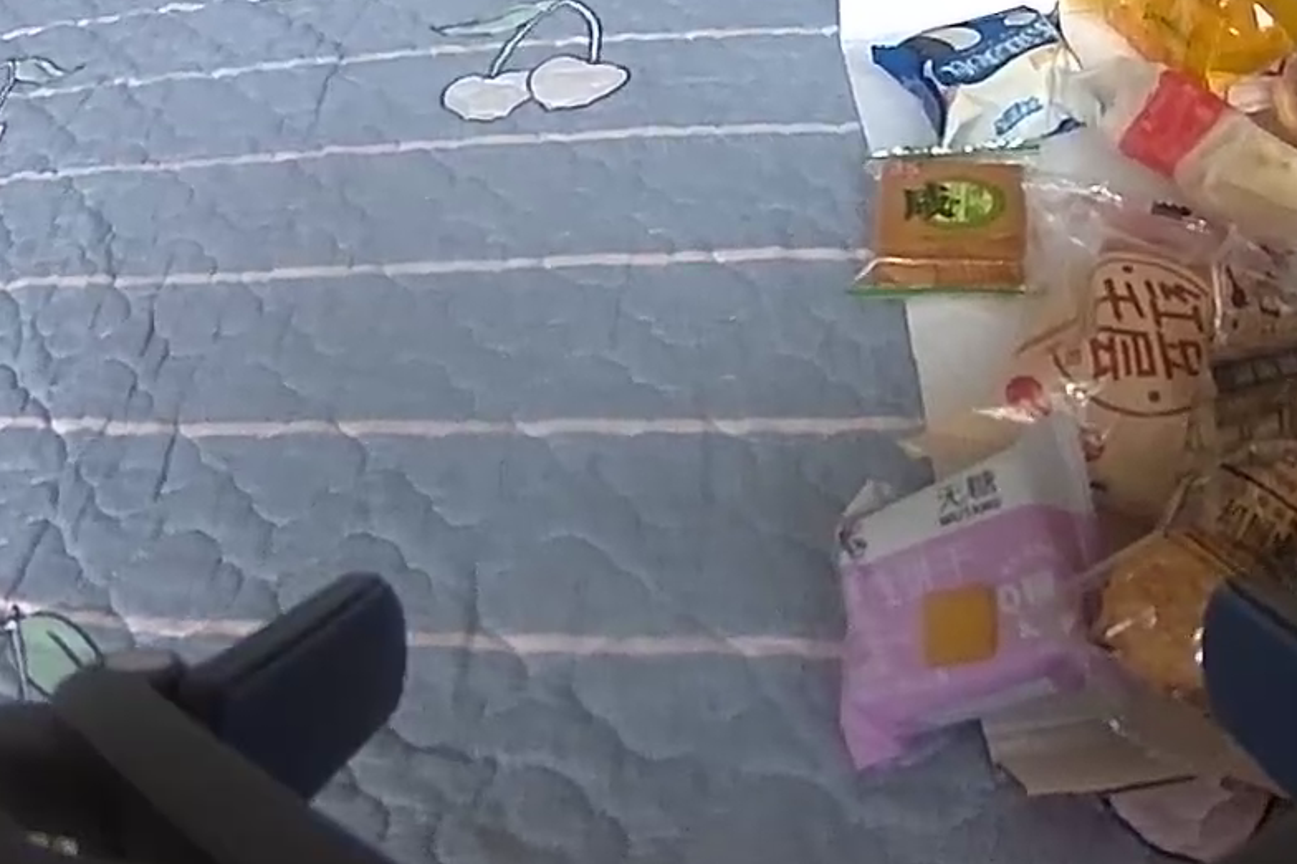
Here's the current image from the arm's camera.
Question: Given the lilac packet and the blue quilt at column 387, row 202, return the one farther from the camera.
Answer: blue quilt

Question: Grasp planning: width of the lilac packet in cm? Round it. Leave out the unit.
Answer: 5

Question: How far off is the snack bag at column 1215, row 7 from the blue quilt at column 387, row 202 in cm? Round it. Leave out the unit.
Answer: 28

